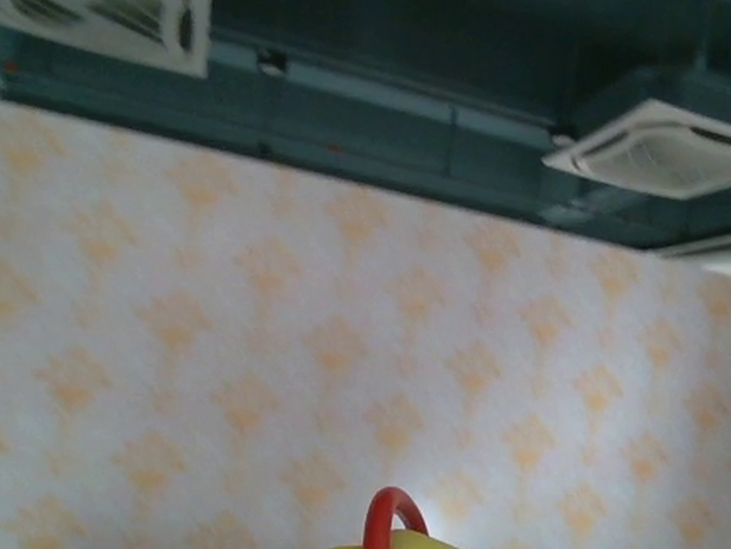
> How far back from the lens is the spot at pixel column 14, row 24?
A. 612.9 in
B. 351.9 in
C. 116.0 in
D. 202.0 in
C
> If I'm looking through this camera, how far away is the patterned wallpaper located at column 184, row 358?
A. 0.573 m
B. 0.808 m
A
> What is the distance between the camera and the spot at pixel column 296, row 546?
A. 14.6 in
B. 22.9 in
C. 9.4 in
B
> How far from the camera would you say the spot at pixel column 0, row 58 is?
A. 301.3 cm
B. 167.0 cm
A
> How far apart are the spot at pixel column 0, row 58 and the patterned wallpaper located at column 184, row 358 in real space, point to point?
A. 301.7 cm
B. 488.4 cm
A
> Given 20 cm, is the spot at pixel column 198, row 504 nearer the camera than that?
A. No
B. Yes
A
